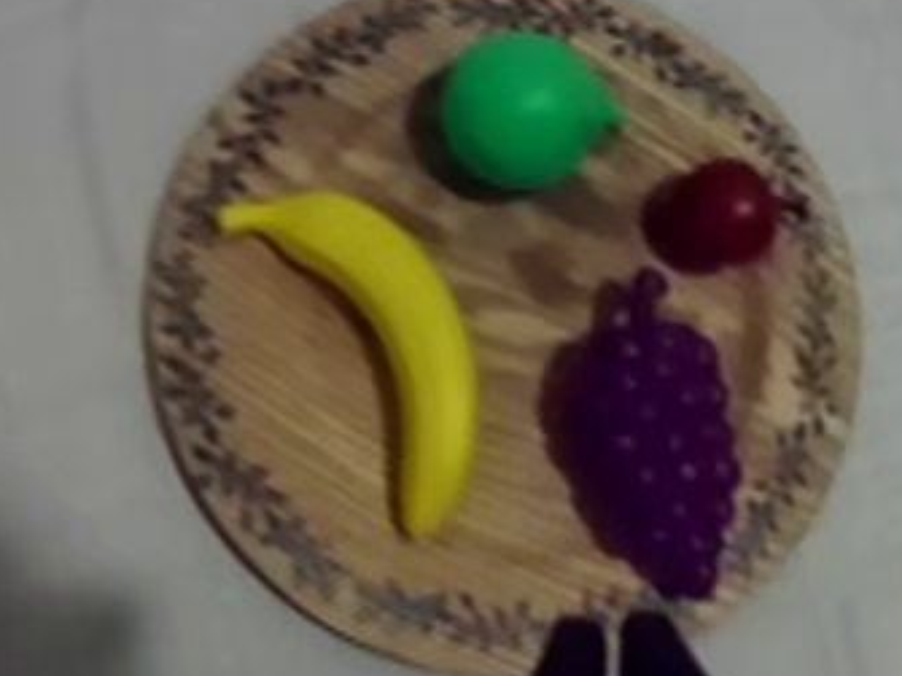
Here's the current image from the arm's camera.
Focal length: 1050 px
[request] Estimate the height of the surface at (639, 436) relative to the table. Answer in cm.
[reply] 4.6
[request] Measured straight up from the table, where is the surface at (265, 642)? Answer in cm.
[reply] 0.0
